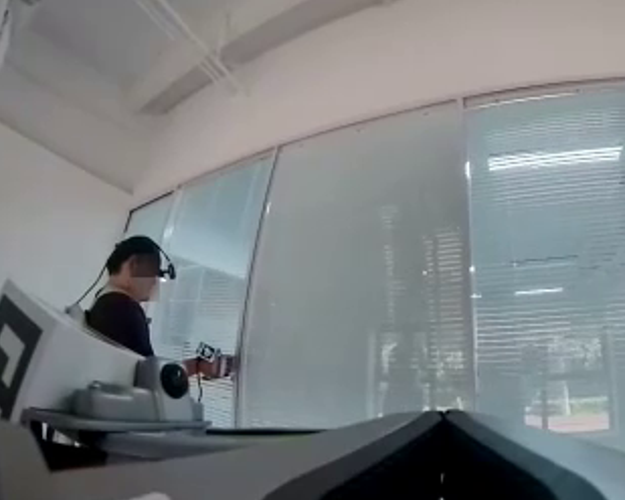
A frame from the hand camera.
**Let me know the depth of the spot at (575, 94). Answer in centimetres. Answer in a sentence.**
The distance between the lens and the spot at (575, 94) is 88.2 centimetres.

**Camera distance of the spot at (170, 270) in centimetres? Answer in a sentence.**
By my estimate, the spot at (170, 270) is 148.5 centimetres from the camera.

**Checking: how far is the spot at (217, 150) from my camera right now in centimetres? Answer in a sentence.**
The camera sees the spot at (217, 150) at a depth of 221.0 centimetres.

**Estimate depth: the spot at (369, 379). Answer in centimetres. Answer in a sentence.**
The camera depth at the spot at (369, 379) is 106.4 centimetres.

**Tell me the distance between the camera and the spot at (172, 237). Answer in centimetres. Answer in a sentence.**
In camera coordinates, the spot at (172, 237) has a depth of 219.9 centimetres.

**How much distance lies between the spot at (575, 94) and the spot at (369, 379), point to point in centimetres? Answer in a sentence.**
Taking depth into account, the spot at (575, 94) and the spot at (369, 379) are 146.5 centimetres apart.

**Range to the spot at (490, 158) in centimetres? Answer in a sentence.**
The estimated depth of the spot at (490, 158) from the camera is 103.1 centimetres.

